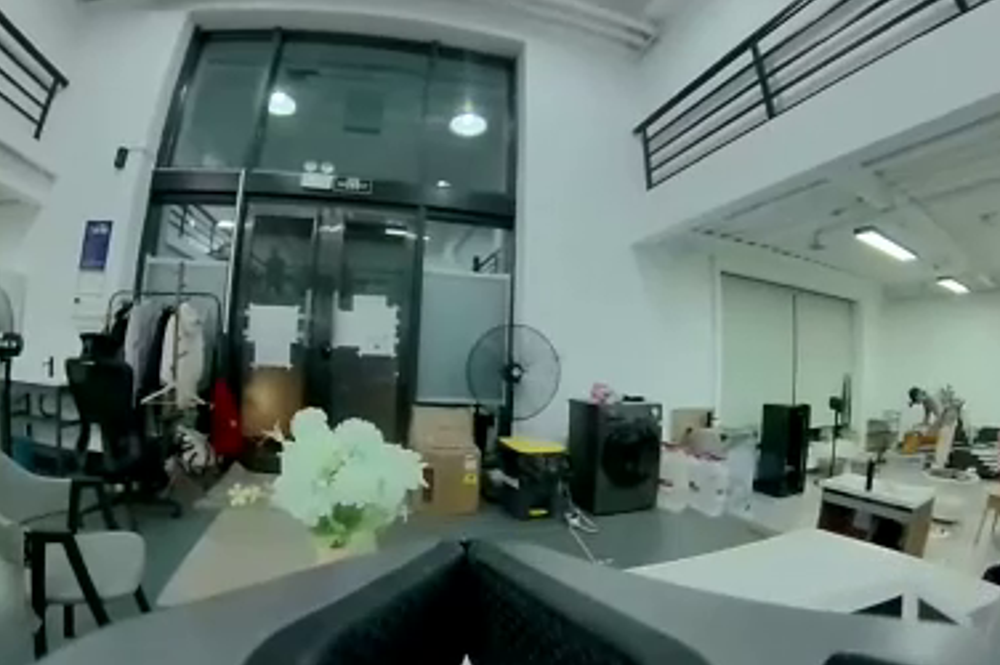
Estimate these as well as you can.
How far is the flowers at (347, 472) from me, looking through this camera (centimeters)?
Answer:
38.2 centimeters.
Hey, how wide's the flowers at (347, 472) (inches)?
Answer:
5.8 inches.
